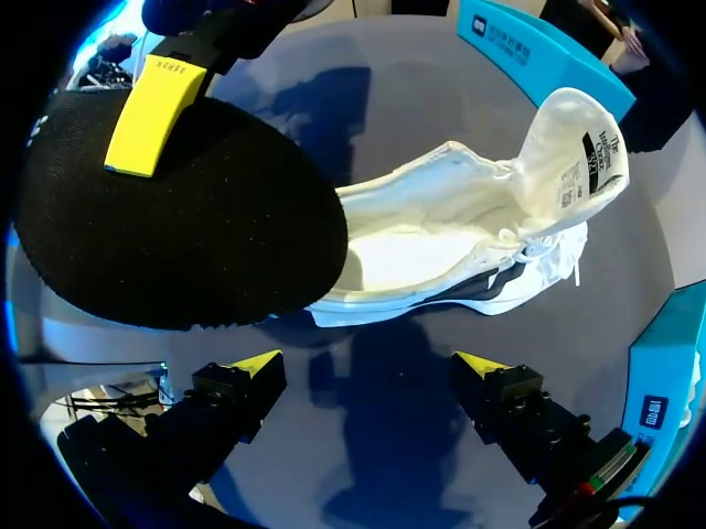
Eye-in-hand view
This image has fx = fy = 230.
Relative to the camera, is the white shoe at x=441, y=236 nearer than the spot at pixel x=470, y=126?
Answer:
Yes.
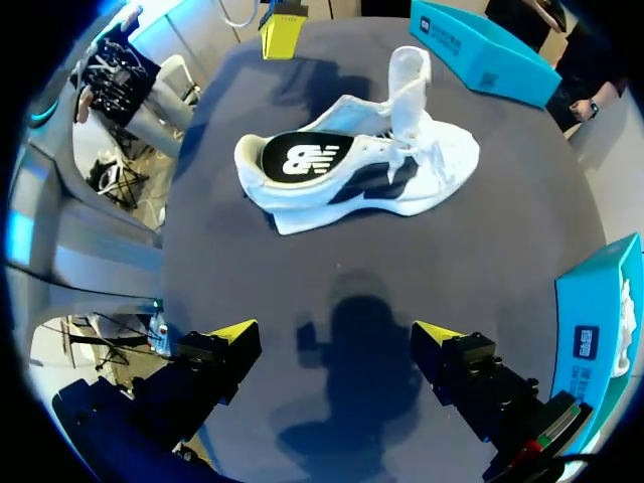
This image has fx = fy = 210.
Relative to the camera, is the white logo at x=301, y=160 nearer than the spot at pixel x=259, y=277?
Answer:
Yes.
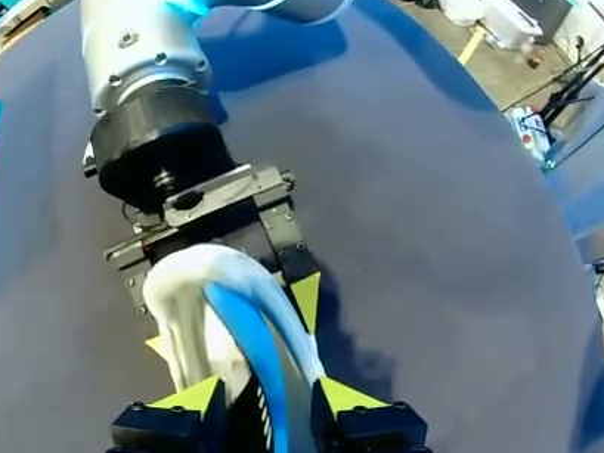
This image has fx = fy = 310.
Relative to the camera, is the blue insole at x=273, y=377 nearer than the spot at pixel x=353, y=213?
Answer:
Yes.
